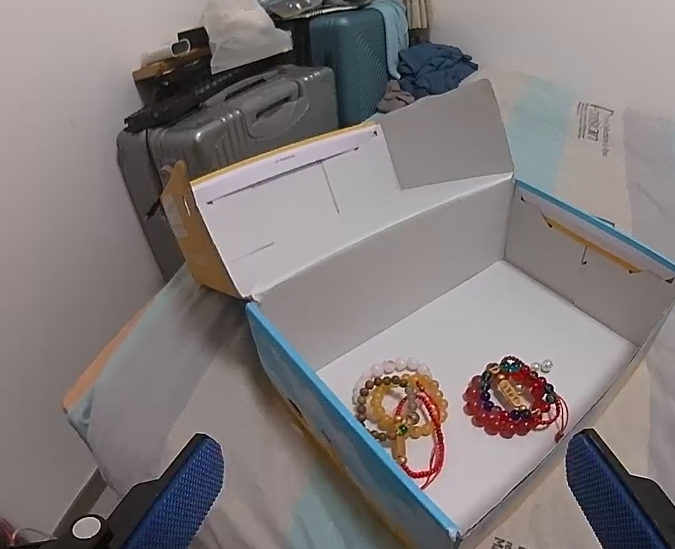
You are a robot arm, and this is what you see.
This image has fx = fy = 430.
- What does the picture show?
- An open cardboard box with two groups of beaded bracelets inside sits on a bed, with suitcases behind it and gripper fingers at the bottom edge.
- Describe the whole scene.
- An open box with a white interior and blue outer sides rests on a pale patterned bed, holding two clusters of colourful beaded bracelets. Behind it, grey and teal suitcases stand by white walls with assorted items and dark blue fabric nearby. Two dark gripper fingers with blue textured pads reach in from the bottom corners.
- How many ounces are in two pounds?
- 32 ounces
- Depth to the point at (480, 72), please. Answer in centimeters.
- 112.7cm
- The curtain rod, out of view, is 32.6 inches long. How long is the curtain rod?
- 32.6 inches
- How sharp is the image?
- Slightly soft and grainy
